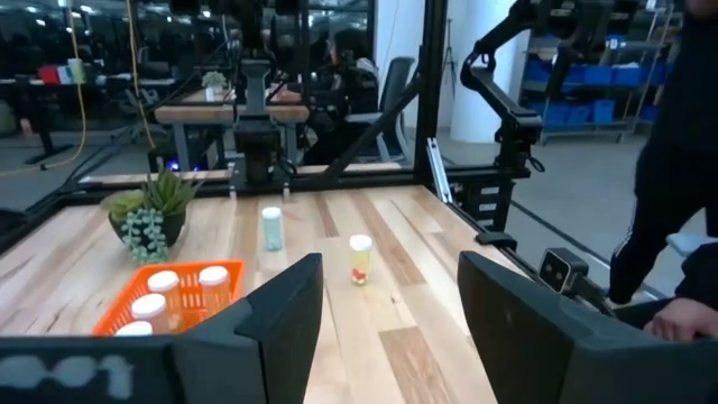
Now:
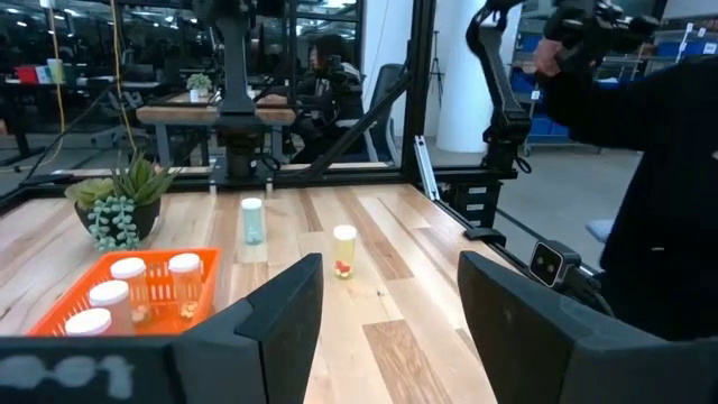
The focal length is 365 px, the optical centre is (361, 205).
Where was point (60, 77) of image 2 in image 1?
[80, 77]
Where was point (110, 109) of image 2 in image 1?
[128, 106]
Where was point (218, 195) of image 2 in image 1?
[238, 201]
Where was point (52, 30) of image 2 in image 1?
[70, 28]
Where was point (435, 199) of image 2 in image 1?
[448, 201]
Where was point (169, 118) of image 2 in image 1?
[187, 117]
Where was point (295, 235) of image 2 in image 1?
[313, 240]
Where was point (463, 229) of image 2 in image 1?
[475, 233]
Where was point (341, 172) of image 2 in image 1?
[356, 175]
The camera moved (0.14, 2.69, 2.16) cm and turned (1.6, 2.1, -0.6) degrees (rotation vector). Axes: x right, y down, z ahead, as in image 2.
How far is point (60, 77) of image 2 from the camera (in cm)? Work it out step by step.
Same point in image 1: (80, 77)
Lens distortion: small
Corrected for the turn = (80, 77) rotated by (-1.6, -2.1, 0.6) degrees = (62, 82)
Shift in y = 82 - 77 = 5 px, too small to triangulate
Estimated depth: about 336.9 cm
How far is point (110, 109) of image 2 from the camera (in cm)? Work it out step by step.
Same point in image 1: (128, 106)
Lens distortion: small
Corrected for the turn = (128, 106) rotated by (-1.6, -2.1, 0.6) degrees = (112, 112)
Shift in y = 112 - 109 = 3 px, too small to triangulate
Estimated depth: about 365.4 cm
